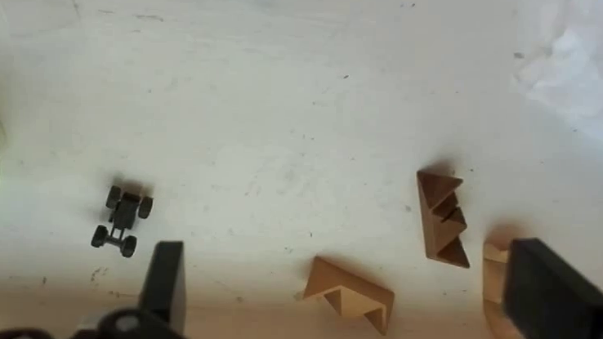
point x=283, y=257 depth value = 377 millimeters
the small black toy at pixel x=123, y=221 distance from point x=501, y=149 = 222 millimeters
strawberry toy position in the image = not in the image
